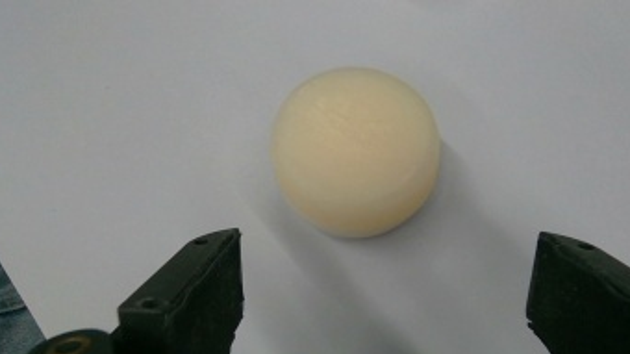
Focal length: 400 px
the soap real width - 6.5 cm
the soap distance from lens - 14.9 cm
